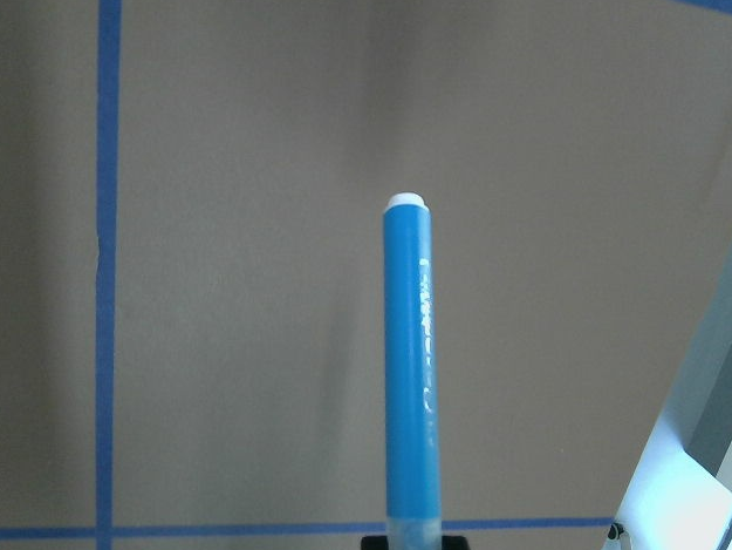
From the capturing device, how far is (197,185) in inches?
11.54

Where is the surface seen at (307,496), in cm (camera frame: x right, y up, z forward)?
(-4.2, -15.9, 38.8)

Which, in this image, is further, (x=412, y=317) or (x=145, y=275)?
(x=145, y=275)

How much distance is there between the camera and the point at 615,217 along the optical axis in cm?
35.2

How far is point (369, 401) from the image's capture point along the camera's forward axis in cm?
36.8

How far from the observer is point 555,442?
415mm

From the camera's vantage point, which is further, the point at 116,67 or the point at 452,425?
the point at 452,425

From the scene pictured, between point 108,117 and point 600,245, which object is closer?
point 108,117

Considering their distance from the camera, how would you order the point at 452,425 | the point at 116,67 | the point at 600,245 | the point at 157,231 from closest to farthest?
1. the point at 116,67
2. the point at 157,231
3. the point at 600,245
4. the point at 452,425

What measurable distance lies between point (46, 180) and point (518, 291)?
0.284 metres

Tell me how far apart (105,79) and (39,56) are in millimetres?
30

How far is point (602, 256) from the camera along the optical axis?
14.19 inches

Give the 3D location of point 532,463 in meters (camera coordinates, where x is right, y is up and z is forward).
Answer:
(0.129, -0.146, 0.419)

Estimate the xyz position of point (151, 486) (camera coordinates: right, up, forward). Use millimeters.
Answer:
(-142, -140, 359)

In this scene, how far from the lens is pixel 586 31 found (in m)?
0.303

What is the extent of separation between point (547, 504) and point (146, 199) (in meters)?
0.380

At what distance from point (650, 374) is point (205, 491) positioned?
33.4cm

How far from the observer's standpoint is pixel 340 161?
0.996ft

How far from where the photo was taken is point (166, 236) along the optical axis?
300 millimetres

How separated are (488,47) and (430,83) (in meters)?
0.038

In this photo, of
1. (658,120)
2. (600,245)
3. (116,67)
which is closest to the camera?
(116,67)

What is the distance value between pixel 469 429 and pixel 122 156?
0.290 metres

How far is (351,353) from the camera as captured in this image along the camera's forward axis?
35.1 cm
